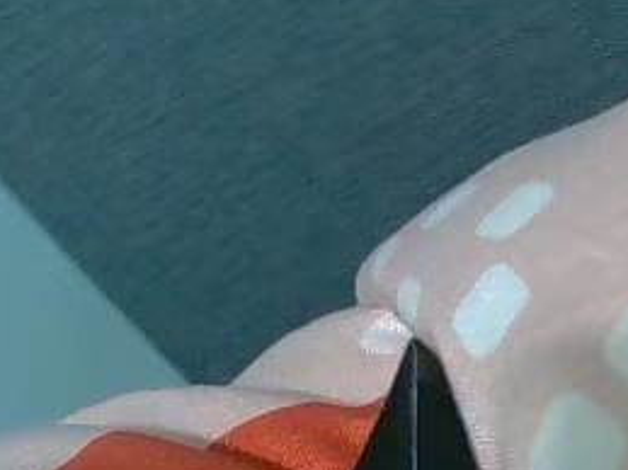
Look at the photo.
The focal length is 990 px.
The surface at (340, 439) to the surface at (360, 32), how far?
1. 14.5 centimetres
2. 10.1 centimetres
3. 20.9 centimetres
2
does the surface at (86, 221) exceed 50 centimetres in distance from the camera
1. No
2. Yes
1
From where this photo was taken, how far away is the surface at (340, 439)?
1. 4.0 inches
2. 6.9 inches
1
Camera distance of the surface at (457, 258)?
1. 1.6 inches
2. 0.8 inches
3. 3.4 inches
3
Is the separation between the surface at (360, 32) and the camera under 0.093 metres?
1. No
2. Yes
1
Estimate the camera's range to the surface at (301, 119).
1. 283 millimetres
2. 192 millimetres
2
